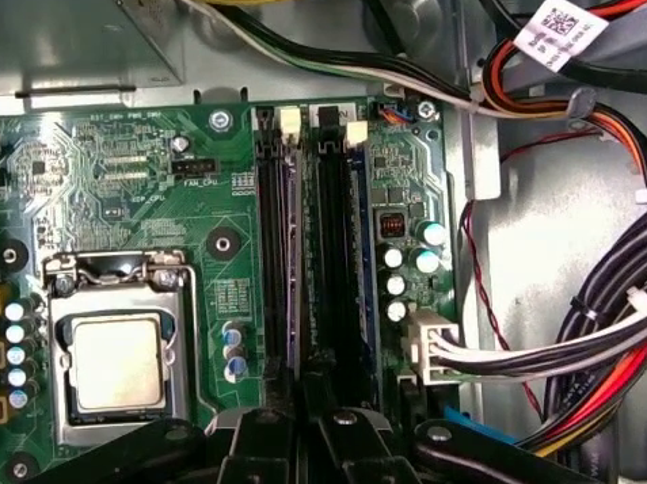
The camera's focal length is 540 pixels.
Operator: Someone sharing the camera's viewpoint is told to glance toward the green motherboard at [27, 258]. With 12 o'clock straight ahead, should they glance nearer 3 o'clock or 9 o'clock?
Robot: 9 o'clock.
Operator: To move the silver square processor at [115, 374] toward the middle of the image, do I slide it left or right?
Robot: Right.
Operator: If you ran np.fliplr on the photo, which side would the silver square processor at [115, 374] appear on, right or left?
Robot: Right.
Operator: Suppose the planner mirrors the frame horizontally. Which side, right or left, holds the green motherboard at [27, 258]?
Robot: Right.
